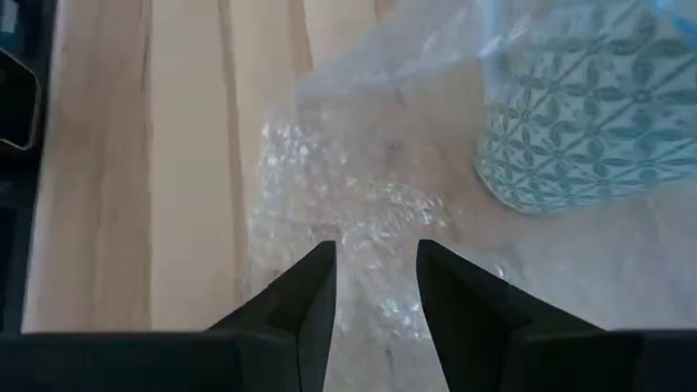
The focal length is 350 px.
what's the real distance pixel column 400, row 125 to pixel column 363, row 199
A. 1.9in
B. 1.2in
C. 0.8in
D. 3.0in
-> A
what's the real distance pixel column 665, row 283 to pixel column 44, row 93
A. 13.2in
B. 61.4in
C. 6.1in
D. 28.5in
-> A
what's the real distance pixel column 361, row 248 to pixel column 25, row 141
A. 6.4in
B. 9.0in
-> A
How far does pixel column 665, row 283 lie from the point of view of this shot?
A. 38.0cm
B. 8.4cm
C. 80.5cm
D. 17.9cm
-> D
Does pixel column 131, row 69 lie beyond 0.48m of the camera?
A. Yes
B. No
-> B
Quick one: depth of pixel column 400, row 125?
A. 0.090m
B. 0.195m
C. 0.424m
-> B
